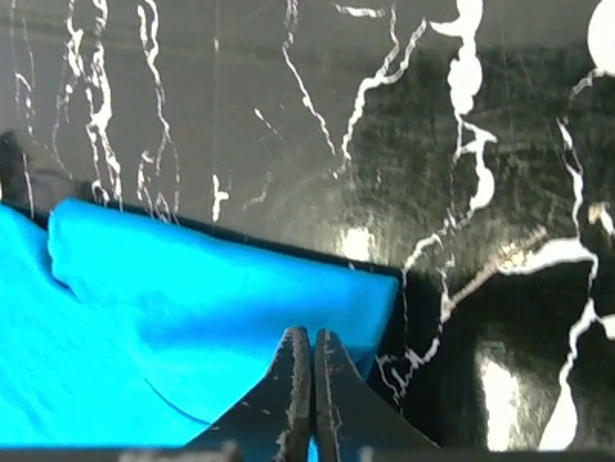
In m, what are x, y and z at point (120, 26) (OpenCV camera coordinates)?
(-0.074, -0.081, 0.244)

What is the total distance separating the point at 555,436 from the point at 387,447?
8.2 cm

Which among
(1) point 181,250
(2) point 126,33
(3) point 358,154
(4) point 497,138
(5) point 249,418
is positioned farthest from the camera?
(2) point 126,33

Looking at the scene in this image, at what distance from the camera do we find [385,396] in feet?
0.568

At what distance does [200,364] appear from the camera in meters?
0.210

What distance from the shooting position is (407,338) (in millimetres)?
166

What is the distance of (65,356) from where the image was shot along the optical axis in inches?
12.17

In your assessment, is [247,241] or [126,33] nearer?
[247,241]

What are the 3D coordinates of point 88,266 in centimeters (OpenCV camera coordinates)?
(-9.3, 1.5, 25.5)

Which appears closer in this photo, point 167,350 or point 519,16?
point 519,16

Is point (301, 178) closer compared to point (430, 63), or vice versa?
point (430, 63)

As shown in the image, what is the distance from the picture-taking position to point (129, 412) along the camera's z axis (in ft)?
0.882

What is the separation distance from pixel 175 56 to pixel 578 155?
14.9 centimetres

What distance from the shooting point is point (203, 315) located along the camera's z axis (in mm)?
210

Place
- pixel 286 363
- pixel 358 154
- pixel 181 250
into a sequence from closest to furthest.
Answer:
pixel 286 363 → pixel 358 154 → pixel 181 250

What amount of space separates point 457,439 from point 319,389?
0.240ft

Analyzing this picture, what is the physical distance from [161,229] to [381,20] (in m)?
0.114

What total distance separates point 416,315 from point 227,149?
8.9 cm

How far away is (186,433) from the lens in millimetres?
234

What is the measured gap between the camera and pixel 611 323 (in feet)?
0.420

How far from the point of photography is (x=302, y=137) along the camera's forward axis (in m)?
0.183

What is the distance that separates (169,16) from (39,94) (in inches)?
4.52

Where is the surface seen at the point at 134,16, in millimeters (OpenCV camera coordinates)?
(-67, -82, 236)
